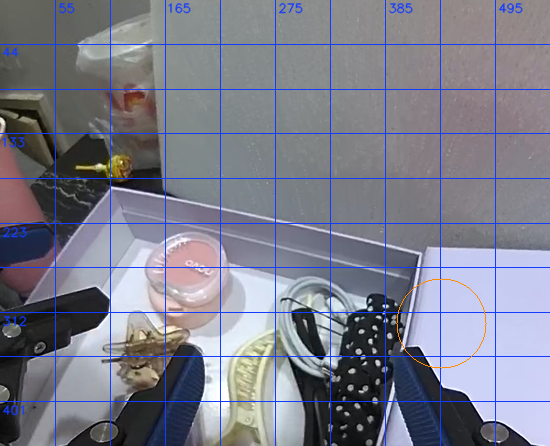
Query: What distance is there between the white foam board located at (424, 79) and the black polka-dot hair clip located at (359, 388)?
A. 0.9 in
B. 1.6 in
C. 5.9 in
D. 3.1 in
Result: C
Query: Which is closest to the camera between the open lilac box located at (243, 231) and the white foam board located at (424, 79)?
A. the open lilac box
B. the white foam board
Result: B
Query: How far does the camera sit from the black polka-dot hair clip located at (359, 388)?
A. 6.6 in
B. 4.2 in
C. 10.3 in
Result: A
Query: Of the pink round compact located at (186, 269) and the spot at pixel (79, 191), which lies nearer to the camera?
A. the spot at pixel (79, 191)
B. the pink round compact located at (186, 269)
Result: B
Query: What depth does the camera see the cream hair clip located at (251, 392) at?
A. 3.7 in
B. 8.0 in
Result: B
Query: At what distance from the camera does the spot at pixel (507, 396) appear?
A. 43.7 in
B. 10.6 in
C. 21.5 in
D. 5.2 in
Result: D
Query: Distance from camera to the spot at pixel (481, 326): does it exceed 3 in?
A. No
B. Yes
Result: B
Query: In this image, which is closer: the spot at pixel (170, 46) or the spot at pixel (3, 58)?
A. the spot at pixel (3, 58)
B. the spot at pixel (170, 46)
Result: B
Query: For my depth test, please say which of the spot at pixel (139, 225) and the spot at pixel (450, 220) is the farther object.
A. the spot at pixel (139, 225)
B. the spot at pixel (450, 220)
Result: A
